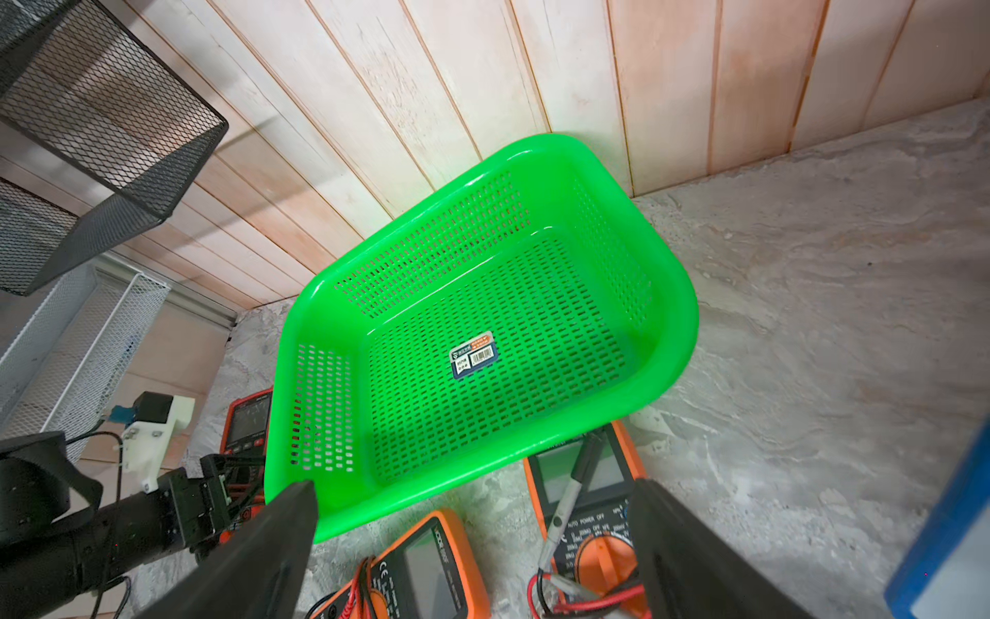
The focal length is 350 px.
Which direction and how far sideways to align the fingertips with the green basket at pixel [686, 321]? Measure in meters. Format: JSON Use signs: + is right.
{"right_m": 0.128}
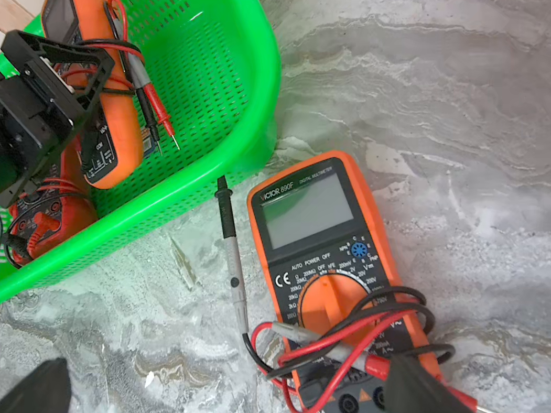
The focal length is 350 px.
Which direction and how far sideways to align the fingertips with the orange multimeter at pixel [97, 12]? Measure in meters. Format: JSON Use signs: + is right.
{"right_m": -0.113}
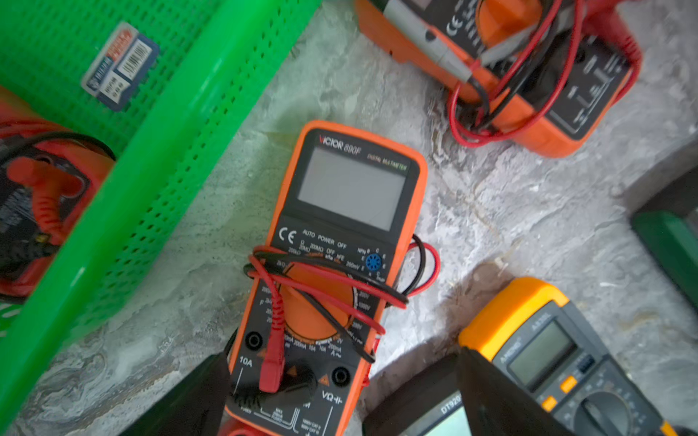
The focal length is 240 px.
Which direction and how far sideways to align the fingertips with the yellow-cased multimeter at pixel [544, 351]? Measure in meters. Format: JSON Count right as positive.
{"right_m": 0.123}
